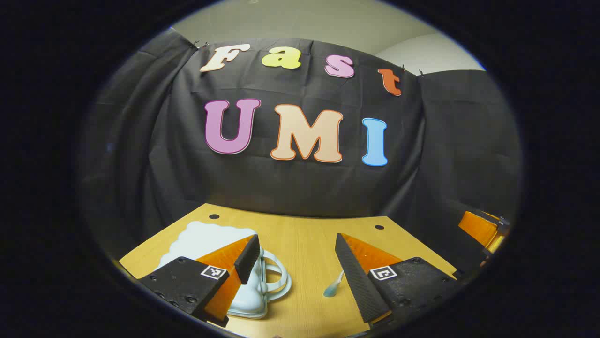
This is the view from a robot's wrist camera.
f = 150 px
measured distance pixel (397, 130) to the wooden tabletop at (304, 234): 76 cm.
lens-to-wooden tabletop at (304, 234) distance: 56 cm.
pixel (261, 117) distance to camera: 61 cm.
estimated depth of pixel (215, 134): 60 cm.
